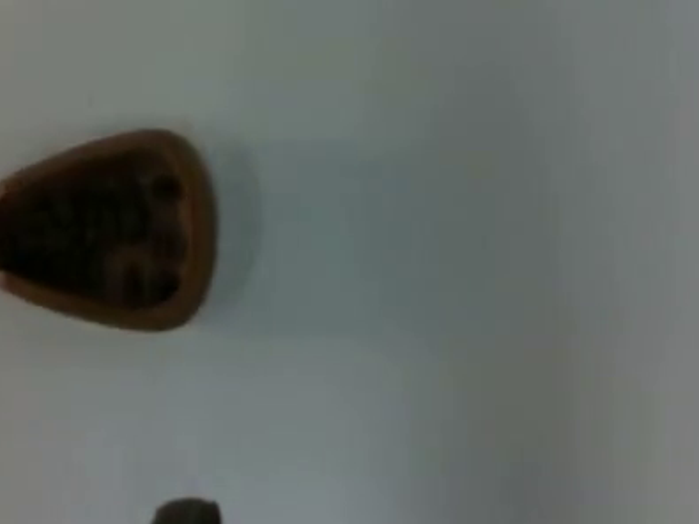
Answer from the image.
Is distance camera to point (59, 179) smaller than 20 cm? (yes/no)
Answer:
no
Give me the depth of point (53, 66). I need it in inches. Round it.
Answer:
17 in
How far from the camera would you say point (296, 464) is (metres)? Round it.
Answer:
0.40 m
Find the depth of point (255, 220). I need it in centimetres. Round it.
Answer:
42 cm
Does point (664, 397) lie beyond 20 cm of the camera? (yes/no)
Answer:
yes
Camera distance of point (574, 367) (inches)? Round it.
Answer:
16 in
